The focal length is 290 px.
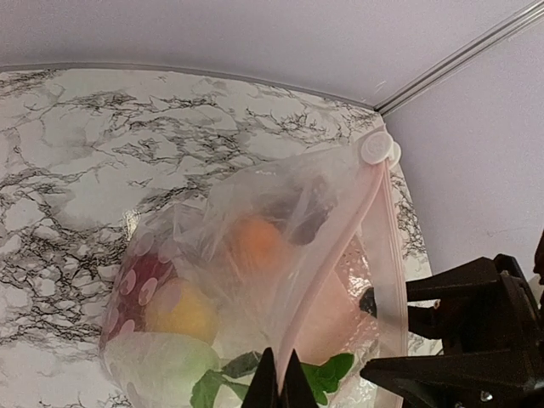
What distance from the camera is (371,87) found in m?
0.699

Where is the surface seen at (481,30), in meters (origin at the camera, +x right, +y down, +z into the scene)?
(0.505, -0.443, 0.489)

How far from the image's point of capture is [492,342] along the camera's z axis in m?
0.114

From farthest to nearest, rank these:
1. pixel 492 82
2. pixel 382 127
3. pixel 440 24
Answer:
1. pixel 382 127
2. pixel 492 82
3. pixel 440 24

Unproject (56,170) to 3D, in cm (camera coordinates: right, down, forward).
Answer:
(-29.5, -5.2, 30.4)

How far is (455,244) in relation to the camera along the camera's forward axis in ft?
2.179

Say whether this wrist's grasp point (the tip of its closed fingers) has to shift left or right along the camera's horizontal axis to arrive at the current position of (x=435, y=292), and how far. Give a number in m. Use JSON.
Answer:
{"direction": "right", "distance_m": 0.081}

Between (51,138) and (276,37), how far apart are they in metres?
0.416

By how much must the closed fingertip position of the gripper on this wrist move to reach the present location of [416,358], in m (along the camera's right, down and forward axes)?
(0.060, 0.012, 0.011)

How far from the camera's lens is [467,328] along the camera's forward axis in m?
0.142

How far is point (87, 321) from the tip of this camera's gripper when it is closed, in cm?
30.4

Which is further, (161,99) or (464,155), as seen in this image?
(464,155)

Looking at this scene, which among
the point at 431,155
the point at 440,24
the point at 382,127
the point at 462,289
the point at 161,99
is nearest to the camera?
the point at 462,289

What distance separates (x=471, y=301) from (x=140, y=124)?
0.447 metres

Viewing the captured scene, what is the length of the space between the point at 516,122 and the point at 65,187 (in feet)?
2.933

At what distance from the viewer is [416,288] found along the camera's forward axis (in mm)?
130

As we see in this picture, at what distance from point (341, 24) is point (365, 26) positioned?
0.056 metres

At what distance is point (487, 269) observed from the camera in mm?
128

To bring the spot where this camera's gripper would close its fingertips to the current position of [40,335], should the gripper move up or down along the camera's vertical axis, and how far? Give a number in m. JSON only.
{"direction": "down", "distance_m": 0.096}

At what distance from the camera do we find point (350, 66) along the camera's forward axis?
23.40 inches

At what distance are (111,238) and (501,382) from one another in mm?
393

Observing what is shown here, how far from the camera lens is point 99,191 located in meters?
0.331

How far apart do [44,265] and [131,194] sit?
0.152 meters

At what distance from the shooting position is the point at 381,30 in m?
0.486

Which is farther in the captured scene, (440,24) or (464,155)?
(464,155)

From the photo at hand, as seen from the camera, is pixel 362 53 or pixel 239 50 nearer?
pixel 239 50

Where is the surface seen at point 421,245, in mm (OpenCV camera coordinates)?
(384, 95, 697)
